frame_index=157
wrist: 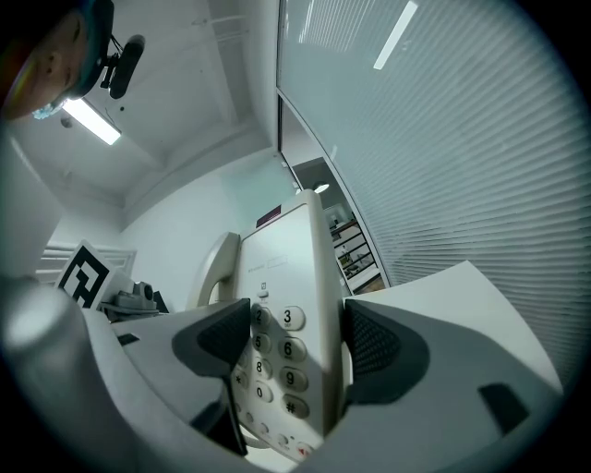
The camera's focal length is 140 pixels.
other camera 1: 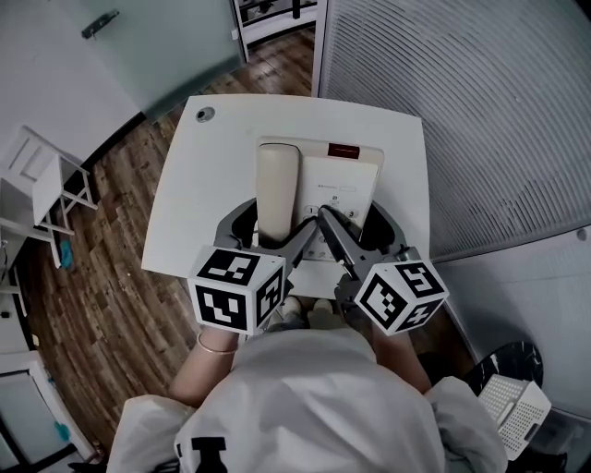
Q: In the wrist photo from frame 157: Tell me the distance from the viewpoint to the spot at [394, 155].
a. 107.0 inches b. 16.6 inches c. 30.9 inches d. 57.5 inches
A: b
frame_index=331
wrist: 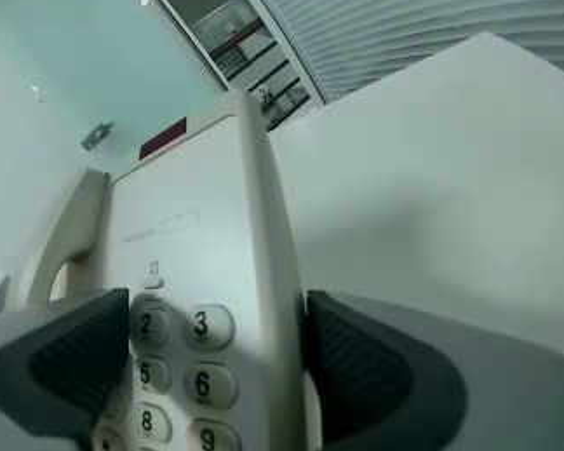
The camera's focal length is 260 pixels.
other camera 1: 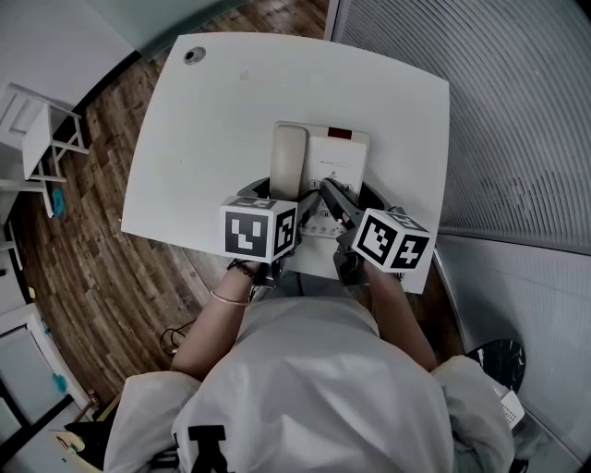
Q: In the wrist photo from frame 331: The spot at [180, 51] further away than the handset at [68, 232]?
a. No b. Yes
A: b
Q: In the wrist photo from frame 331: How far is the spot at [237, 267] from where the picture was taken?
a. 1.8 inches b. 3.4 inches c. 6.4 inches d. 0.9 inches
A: b
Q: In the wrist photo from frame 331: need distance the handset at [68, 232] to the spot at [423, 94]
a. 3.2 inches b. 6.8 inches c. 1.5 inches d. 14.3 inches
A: d
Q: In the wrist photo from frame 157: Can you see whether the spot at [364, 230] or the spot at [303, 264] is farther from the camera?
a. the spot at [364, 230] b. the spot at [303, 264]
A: a
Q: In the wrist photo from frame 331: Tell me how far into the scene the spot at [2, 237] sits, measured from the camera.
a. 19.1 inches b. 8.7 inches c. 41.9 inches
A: c
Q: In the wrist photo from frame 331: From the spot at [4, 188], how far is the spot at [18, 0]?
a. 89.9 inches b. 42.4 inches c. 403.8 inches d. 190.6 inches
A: b
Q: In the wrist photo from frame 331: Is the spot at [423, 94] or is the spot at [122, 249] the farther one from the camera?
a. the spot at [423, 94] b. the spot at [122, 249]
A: a
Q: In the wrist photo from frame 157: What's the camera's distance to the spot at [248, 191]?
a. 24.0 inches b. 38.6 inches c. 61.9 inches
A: c
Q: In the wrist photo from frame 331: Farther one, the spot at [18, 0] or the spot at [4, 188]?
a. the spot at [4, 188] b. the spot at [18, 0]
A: a
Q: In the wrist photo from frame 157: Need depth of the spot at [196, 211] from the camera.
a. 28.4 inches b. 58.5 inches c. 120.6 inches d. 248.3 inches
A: b
